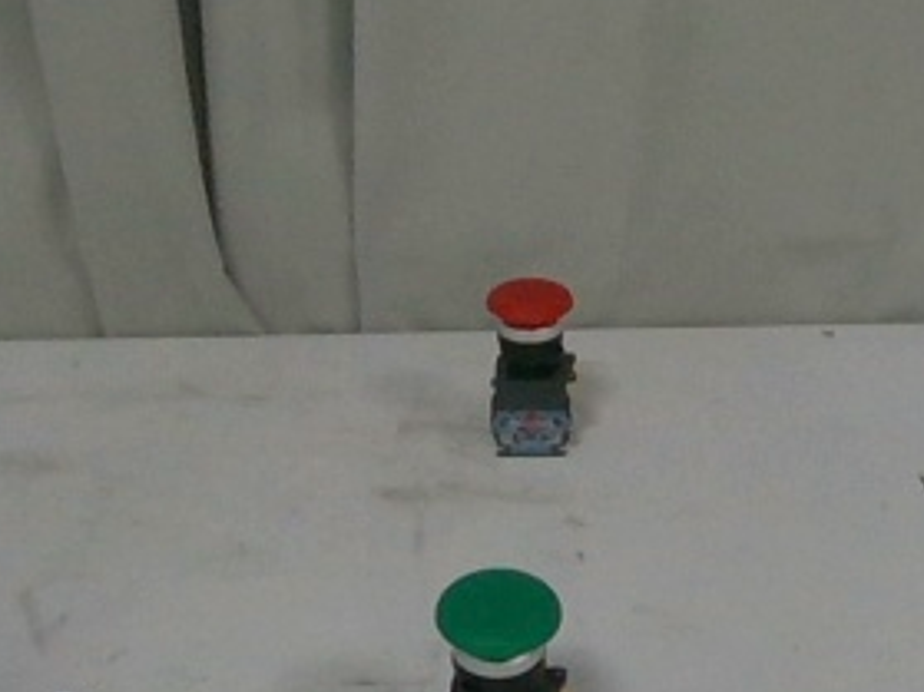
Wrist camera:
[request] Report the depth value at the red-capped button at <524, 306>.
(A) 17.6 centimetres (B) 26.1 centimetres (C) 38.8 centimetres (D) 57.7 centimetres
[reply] D
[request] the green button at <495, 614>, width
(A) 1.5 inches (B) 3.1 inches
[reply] A
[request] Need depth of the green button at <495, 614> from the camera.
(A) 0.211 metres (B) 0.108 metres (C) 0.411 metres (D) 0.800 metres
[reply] C
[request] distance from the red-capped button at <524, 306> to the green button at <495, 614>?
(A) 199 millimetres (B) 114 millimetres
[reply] A
